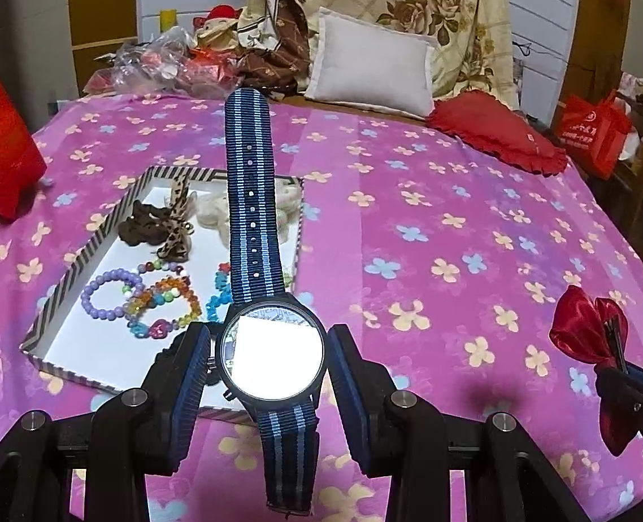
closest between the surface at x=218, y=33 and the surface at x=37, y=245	surface at x=37, y=245
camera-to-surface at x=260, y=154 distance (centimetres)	13.9
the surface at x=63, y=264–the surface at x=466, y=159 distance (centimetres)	77.7
